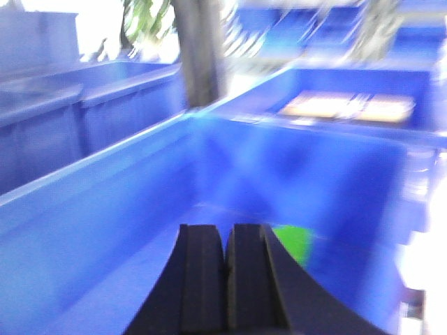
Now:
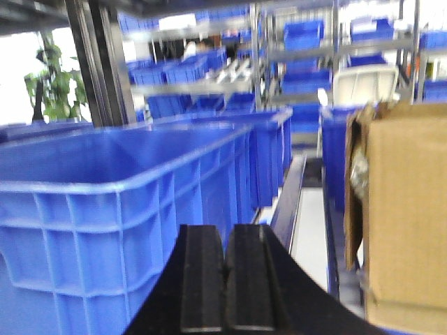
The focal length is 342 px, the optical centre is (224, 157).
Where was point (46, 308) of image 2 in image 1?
out of view
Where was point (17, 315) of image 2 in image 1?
out of view
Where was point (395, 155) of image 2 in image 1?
out of view
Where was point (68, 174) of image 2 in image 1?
[150, 181]
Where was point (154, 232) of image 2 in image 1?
out of view
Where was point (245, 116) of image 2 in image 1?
[372, 78]
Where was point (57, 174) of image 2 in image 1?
[138, 185]
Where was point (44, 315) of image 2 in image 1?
out of view
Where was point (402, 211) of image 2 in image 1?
out of view
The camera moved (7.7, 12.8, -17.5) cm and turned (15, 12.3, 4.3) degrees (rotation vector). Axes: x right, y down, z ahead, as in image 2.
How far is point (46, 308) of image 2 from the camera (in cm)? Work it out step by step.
Match in image 1: out of view, so can't triangulate
Depth by eye ≈ 26.2 cm
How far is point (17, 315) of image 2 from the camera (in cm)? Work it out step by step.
Match in image 1: out of view, so can't triangulate
Depth by eye ≈ 27.5 cm
